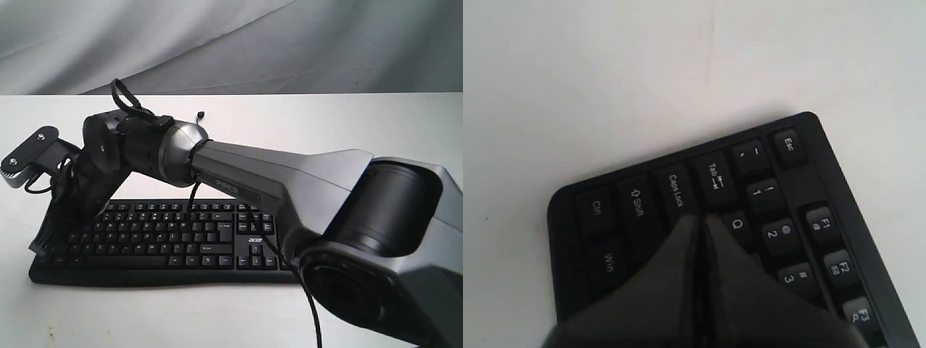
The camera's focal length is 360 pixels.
1. Which way to the keyboard seen at 803,218 from the tool tip, left or right?
right
2. Is the Tab key seen at 716,176 less than 37 mm away from the gripper tips or not?
no
